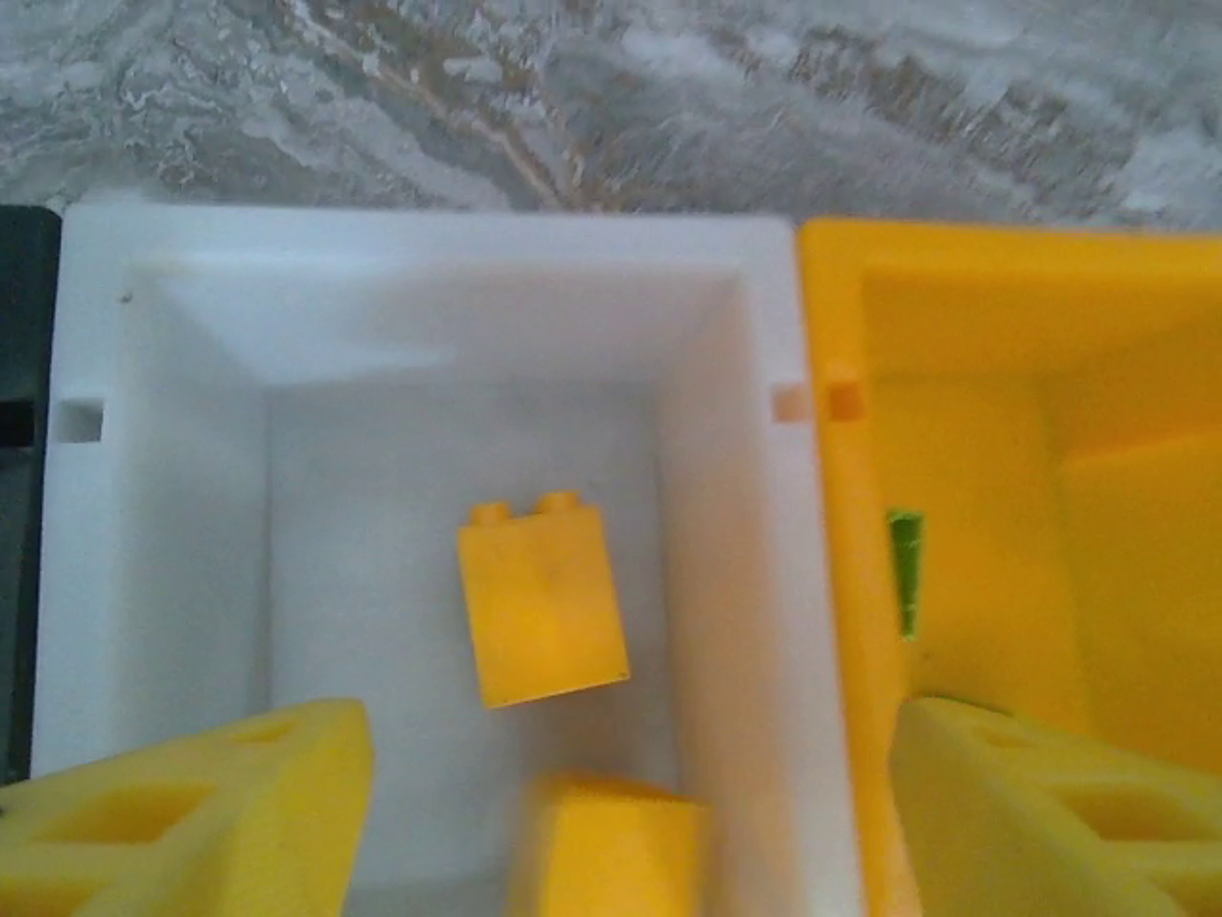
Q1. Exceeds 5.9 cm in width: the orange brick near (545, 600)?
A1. No.

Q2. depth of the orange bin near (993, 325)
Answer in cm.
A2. About 17.1 cm.

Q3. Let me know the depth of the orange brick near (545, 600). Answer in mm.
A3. About 160 mm.

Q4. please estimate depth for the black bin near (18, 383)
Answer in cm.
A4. About 10.9 cm.

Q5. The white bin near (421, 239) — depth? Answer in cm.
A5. About 12.4 cm.

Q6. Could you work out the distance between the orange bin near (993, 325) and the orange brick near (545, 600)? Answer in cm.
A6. About 11.9 cm.

